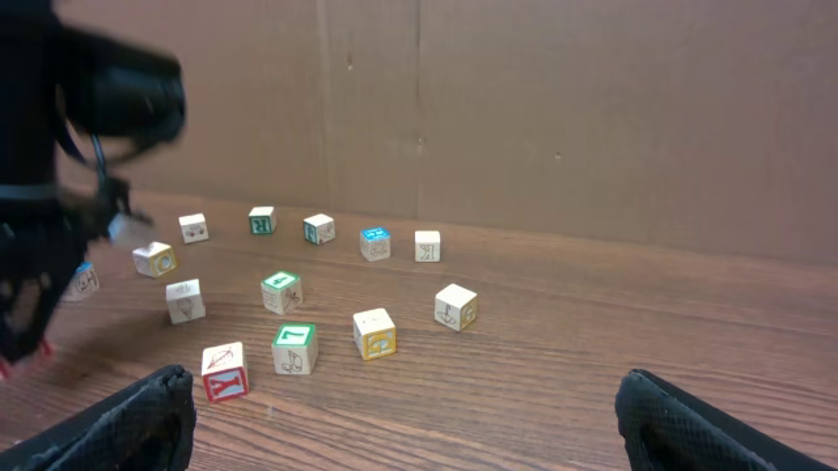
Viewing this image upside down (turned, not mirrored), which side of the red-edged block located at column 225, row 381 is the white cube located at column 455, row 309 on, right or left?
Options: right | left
left

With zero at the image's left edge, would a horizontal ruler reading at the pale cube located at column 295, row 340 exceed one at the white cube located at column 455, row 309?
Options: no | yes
no

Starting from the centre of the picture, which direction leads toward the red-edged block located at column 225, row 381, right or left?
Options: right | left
left

